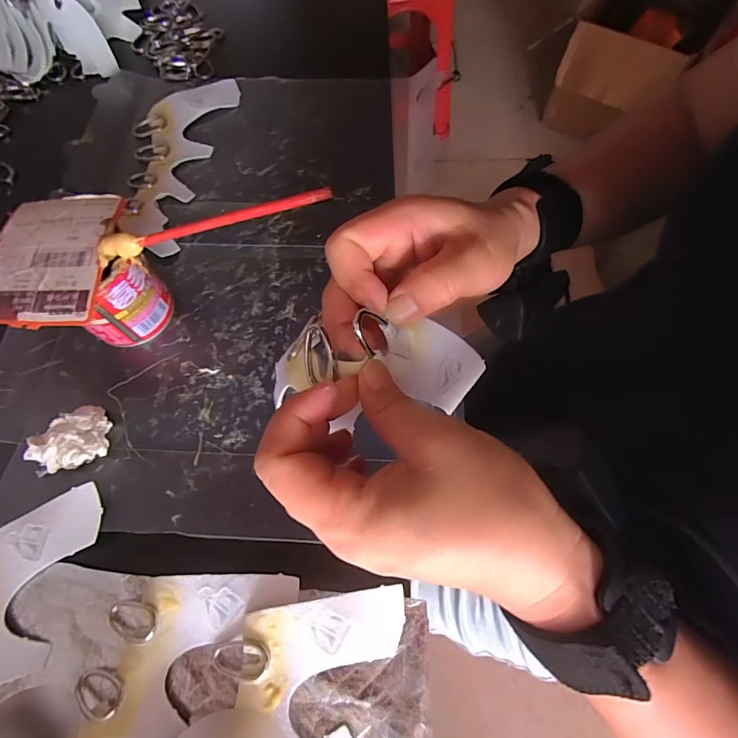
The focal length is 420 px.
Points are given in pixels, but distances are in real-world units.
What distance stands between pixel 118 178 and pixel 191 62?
0.533ft

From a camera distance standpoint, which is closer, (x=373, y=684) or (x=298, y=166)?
(x=373, y=684)

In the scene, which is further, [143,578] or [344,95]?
[344,95]

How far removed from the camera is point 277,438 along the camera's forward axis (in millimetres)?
153

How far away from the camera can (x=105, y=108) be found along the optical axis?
410 millimetres

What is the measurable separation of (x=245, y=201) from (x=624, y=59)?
1350 millimetres

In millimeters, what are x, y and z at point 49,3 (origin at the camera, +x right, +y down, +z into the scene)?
(-313, -358, 416)

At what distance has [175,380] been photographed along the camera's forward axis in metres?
0.314

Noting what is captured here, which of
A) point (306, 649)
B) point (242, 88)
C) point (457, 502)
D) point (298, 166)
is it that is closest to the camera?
point (457, 502)

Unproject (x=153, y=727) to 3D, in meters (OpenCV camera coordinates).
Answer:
(-0.117, 0.194, 0.229)

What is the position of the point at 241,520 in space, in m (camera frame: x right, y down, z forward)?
(-0.080, 0.095, 0.266)

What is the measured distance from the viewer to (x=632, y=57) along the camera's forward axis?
117.4 centimetres

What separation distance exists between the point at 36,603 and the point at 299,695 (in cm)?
17.3

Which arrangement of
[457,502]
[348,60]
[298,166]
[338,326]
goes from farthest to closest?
[348,60] → [298,166] → [338,326] → [457,502]

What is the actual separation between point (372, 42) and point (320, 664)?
759mm

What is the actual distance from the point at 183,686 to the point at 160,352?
8.54 inches

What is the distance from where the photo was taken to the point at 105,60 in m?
0.447

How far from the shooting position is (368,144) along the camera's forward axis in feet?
1.322

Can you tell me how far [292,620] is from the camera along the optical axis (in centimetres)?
24.5

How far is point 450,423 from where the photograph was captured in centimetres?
15.6

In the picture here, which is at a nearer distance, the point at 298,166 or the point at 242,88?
the point at 298,166

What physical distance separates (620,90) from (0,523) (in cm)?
154.9

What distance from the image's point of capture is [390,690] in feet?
0.785
